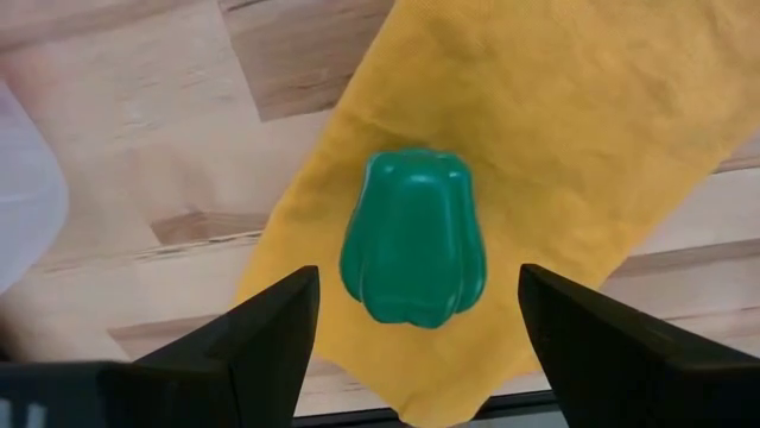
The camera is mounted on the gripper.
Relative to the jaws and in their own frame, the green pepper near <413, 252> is 3 millimeters to the left, 7 millimeters up and 4 millimeters forward.
